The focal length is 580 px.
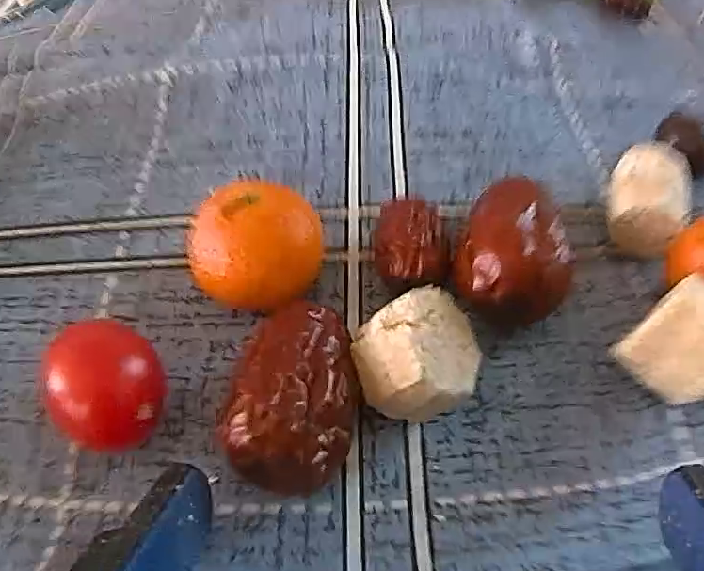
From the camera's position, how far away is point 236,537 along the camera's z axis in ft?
0.39

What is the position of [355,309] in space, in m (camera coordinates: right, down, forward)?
(0.001, 0.007, 0.155)

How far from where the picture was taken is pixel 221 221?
0.14 m

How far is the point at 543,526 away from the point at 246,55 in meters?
0.20

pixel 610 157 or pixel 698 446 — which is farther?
pixel 610 157

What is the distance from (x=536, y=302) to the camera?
0.14 m

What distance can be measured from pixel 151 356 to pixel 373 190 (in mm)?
87

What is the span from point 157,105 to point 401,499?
0.545 ft

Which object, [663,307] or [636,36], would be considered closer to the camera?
[663,307]

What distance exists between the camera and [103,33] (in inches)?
9.69

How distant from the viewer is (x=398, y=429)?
135mm

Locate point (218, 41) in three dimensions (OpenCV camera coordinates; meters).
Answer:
(-0.060, -0.105, 0.232)

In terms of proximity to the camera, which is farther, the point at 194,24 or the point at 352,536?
the point at 194,24

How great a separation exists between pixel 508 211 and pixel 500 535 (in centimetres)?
8.1

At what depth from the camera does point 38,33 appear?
25.4cm

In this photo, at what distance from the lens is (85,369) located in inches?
4.56

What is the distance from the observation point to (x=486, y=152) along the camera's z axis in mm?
189

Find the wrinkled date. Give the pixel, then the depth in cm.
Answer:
(290, 398), 11.4 cm
